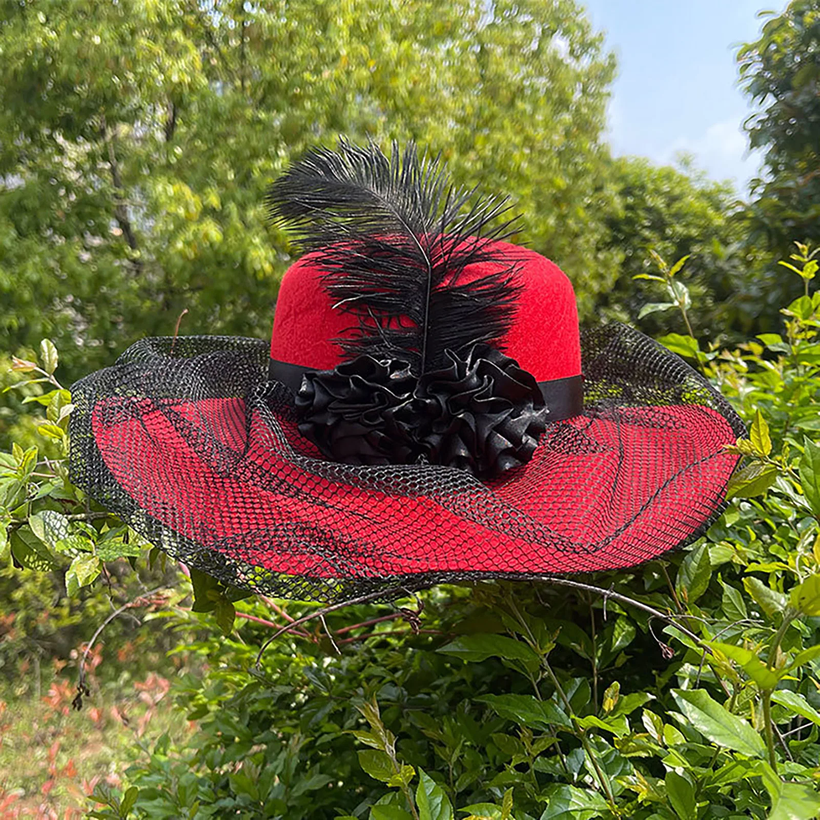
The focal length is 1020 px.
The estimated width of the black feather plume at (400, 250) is 0.12 metres.
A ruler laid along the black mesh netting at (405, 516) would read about 0.35 metres.
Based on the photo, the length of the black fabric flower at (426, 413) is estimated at 0.14 metres.
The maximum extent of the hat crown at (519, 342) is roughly 0.18 metres.
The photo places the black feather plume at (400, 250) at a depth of 0.61 metres.
